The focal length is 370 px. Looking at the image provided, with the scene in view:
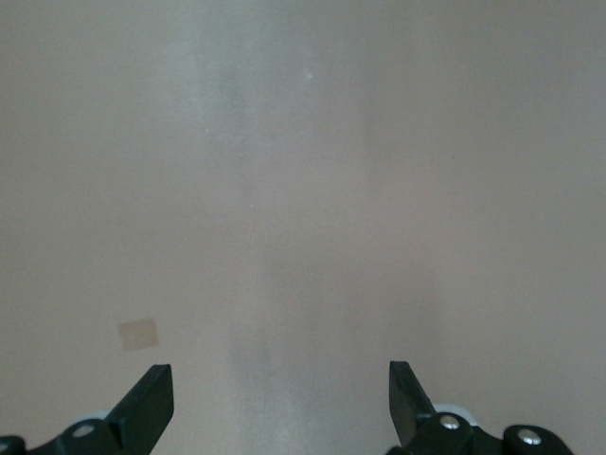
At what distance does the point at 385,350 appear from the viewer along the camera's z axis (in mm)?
303

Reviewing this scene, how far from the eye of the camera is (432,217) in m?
0.297

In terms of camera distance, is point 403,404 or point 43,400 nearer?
point 403,404

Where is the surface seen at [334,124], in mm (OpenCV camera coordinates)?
(23, -84, 288)

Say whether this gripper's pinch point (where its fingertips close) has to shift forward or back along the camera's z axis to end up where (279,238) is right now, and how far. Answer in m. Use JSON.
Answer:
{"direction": "forward", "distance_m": 0.128}

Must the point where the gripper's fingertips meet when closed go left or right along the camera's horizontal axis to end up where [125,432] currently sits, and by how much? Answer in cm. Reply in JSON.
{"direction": "left", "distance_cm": 4.6}

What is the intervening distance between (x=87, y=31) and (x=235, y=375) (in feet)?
0.953

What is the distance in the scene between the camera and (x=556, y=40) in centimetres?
29.1

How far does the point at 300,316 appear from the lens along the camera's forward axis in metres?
0.298

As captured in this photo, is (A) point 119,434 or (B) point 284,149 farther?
(B) point 284,149

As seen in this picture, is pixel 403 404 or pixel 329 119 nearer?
pixel 403 404

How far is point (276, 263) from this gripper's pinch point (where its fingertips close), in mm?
135

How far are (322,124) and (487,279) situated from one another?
185 millimetres

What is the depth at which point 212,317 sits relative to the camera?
0.966ft

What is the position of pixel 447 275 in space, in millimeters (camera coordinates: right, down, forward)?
(116, 36, 301)

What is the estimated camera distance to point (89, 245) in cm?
28.6

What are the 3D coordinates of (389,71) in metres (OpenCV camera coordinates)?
(0.066, -0.126, 0.288)

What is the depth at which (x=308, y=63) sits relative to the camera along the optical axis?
28.4cm

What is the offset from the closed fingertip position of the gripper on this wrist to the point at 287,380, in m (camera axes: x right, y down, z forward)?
(-0.005, 0.060, 0.137)

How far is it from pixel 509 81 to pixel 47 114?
0.363 metres

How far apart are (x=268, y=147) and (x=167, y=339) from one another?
0.570 feet

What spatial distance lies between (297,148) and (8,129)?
22.1cm

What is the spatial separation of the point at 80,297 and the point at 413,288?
267mm

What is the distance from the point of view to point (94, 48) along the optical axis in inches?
10.88

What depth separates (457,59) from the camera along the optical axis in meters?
0.289
